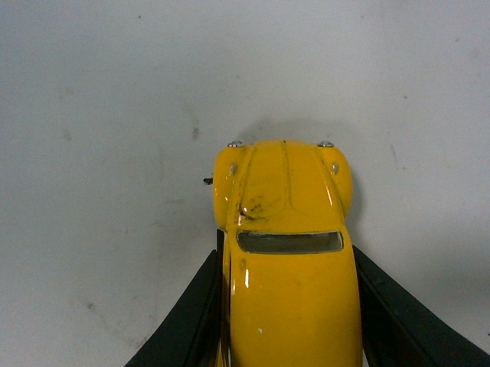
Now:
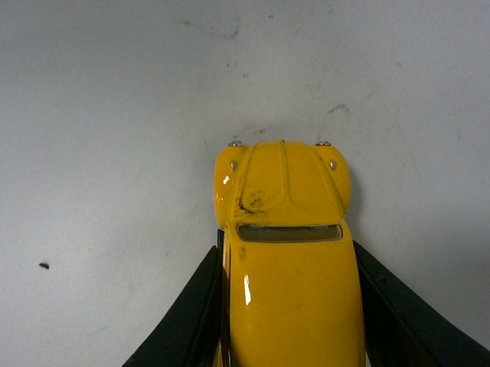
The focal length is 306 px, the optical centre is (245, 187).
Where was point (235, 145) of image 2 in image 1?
moved
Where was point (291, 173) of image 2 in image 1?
moved
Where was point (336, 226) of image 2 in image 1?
moved
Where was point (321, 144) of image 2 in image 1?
moved
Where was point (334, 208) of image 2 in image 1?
moved
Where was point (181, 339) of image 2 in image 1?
on the gripper
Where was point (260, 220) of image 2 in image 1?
moved
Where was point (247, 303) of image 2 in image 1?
moved
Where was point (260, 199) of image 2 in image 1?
moved
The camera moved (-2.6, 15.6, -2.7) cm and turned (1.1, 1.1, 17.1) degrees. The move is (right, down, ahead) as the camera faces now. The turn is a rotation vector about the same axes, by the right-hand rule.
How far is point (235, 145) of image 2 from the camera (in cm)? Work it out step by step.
In image 1: it moved, so can't triangulate
Depth ≈ 10.5 cm
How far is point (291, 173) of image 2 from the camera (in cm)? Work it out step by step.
In image 1: it moved, so can't triangulate
Depth ≈ 9.7 cm
